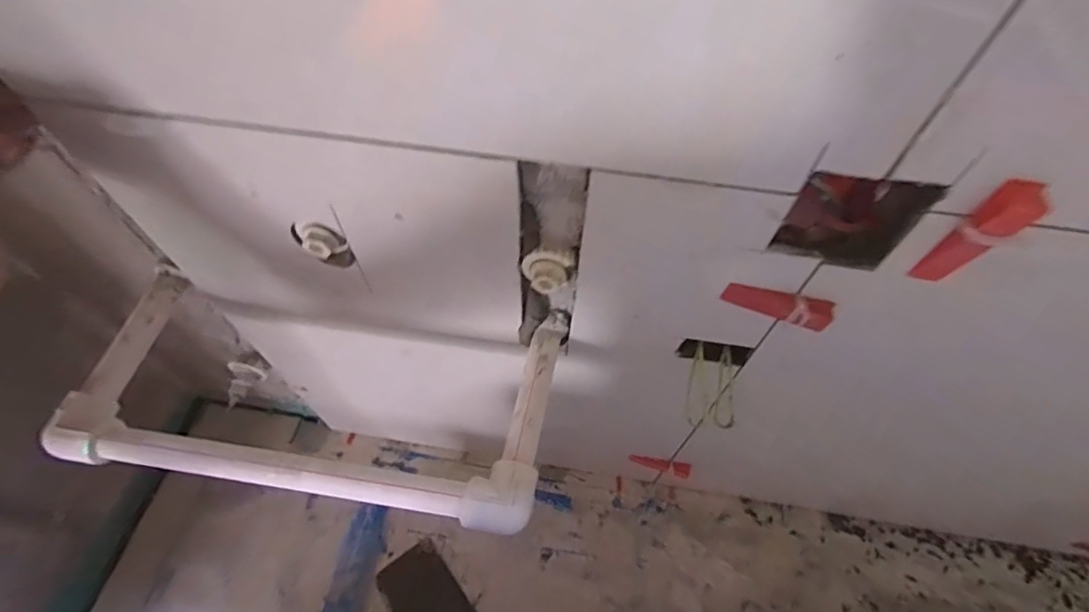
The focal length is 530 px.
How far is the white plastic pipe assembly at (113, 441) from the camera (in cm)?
43.5
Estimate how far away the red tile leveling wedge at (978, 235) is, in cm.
29.2
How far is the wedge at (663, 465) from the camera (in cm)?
70.2
